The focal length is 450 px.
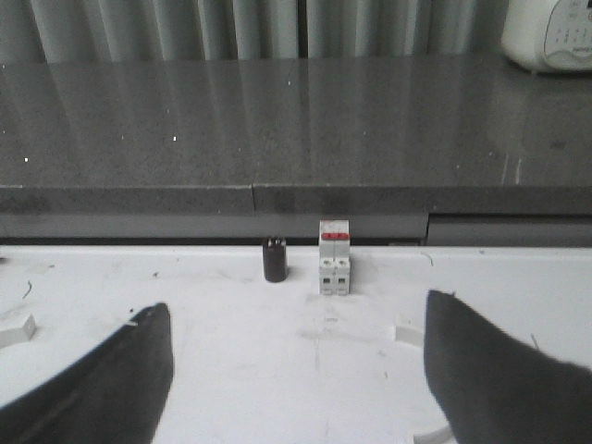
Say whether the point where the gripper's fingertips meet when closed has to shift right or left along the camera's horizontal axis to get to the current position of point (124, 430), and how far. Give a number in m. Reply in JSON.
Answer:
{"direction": "left", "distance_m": 0.035}

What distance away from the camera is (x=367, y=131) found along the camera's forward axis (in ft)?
2.305

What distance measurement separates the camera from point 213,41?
45.07 inches

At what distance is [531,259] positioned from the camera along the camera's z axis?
0.577 meters

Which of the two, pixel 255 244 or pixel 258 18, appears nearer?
pixel 255 244

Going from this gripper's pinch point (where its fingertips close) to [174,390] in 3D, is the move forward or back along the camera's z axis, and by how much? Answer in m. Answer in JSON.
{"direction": "forward", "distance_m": 0.321}

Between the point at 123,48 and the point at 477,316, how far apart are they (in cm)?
125.6

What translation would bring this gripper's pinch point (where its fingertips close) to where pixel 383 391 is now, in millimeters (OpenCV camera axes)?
(81, 135, 309)

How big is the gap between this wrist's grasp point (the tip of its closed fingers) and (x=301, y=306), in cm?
41.6

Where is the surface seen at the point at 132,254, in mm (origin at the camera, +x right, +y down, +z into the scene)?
(-220, 60, 628)

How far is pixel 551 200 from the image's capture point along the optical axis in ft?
1.782

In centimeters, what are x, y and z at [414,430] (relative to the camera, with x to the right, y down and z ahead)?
(10.4, 18.7, 39.2)

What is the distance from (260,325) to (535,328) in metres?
0.290

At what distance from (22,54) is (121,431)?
1.353 metres

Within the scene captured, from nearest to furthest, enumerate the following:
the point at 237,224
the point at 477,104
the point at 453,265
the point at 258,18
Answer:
the point at 453,265 → the point at 237,224 → the point at 477,104 → the point at 258,18

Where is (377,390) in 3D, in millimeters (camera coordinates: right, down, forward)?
(79, 167, 427)

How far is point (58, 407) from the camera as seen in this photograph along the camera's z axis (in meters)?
0.071

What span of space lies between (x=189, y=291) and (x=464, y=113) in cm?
51.5

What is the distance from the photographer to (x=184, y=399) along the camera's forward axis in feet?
1.406

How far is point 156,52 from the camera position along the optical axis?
3.943 ft

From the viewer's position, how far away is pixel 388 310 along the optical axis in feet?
1.685

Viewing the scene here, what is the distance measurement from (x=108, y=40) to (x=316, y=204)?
2.844ft

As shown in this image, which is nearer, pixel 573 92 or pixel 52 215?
pixel 52 215

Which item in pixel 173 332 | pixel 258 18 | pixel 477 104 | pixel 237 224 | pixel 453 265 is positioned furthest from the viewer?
pixel 258 18

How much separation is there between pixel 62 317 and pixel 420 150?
19.66 inches

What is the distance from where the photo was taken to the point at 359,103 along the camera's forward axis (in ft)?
2.681

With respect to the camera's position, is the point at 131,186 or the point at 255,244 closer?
the point at 131,186
